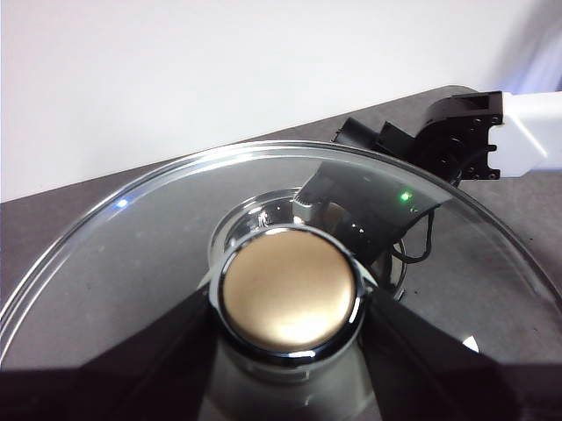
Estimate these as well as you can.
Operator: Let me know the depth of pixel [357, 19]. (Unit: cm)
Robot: 86.8 cm.
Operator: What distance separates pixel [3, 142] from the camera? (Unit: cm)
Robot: 69.5 cm.
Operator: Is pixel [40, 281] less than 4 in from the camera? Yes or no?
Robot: No.
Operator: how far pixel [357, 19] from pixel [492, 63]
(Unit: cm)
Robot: 54.7 cm.
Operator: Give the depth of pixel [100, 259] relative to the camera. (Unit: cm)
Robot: 18.9 cm.
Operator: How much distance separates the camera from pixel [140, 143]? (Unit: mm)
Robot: 822 mm.
